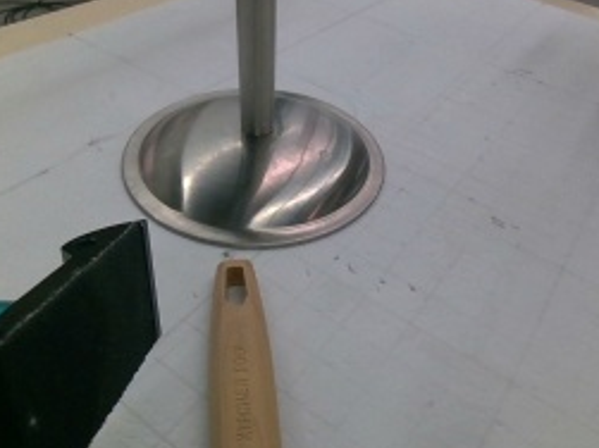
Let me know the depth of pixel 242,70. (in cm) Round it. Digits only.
27
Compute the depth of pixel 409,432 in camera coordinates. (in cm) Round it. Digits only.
19
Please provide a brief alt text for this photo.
Round metal piece with upright rod and tan handle on a pale surface
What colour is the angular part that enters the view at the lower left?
Black
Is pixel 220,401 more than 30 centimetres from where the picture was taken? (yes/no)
no
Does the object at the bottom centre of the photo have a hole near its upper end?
Yes, it does.
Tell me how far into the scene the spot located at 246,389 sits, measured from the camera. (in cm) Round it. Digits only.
18
